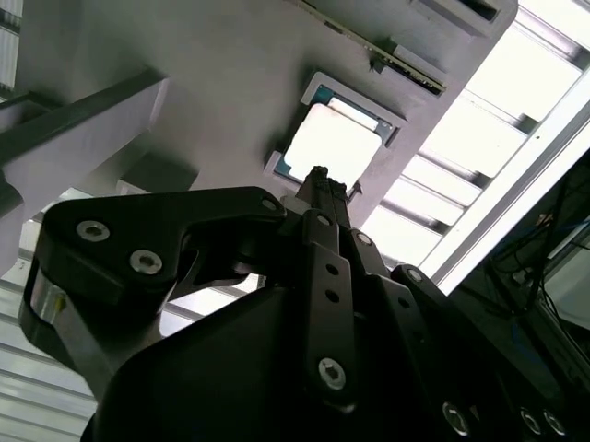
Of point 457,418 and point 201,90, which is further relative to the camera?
point 201,90

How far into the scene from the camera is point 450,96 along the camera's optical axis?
196mm

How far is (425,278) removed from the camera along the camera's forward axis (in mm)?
119

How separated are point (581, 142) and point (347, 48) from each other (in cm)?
15.1

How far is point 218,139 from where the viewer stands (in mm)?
214

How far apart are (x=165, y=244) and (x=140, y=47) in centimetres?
15.4

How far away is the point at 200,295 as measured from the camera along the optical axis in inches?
11.24

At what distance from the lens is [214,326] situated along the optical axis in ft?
0.230

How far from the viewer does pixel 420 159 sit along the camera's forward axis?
223 millimetres

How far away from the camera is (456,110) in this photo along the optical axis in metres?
0.206

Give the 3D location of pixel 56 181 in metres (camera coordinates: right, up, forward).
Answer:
(-0.082, 0.013, 0.125)

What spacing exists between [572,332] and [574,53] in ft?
4.850

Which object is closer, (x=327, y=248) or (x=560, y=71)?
(x=327, y=248)

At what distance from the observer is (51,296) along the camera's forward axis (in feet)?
0.241

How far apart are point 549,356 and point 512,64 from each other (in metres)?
0.907

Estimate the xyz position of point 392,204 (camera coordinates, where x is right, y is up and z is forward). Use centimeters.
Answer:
(6.5, 0.9, 24.0)

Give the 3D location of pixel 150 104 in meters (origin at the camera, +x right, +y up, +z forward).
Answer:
(-0.076, 0.061, 0.194)

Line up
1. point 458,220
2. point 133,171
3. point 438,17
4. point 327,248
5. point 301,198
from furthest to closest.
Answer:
point 458,220
point 133,171
point 438,17
point 301,198
point 327,248

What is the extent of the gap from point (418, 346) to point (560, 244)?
111.6cm

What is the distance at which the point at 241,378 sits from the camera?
6.3 centimetres

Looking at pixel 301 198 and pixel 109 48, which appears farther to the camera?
pixel 109 48

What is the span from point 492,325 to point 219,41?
1599mm

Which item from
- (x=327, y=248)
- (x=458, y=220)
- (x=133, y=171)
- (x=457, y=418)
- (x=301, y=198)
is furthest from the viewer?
(x=458, y=220)
